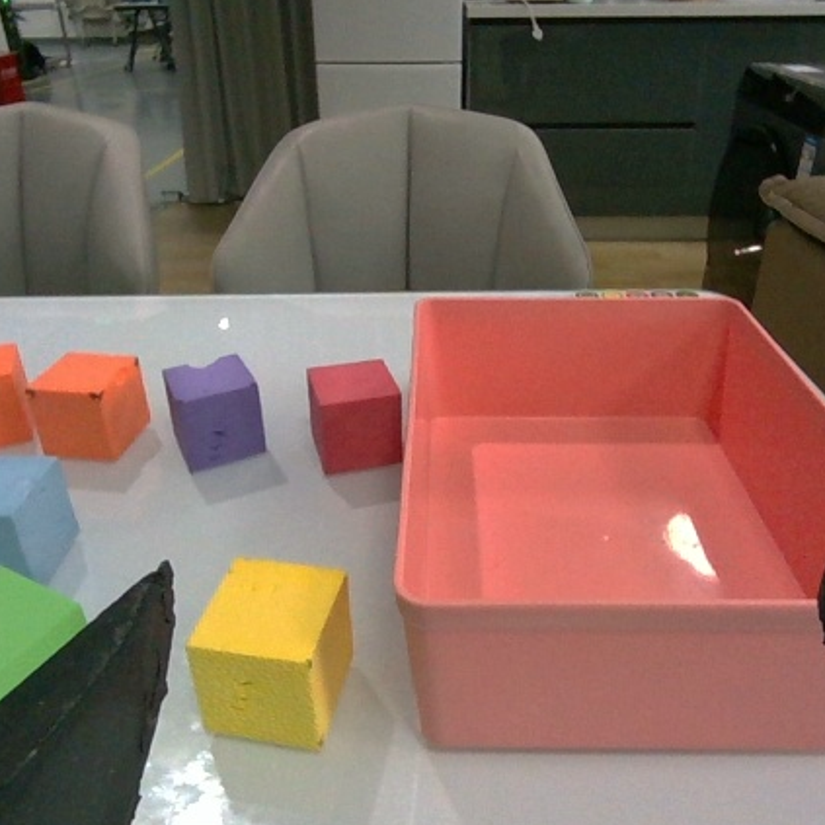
the pink tub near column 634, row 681 height off gripper centerline, wrist view - 0.203 metres down
the pink tub ahead of fingertips along the approach axis - 0.157 metres
required lateral move for the pink tub - right
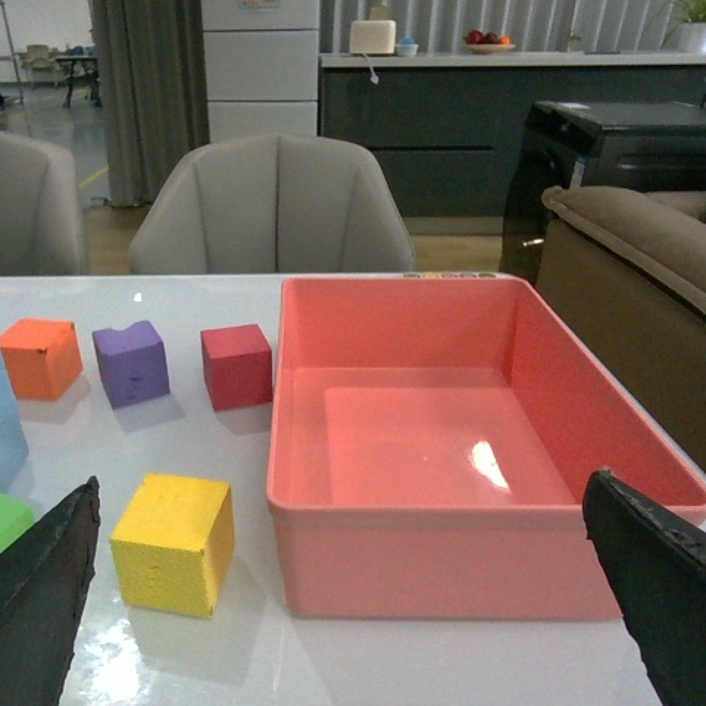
the pink tub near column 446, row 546 height off gripper centerline, wrist view - 0.186 metres down
the pink tub ahead of fingertips along the approach axis - 0.157 metres
required lateral move for the yellow cube - left
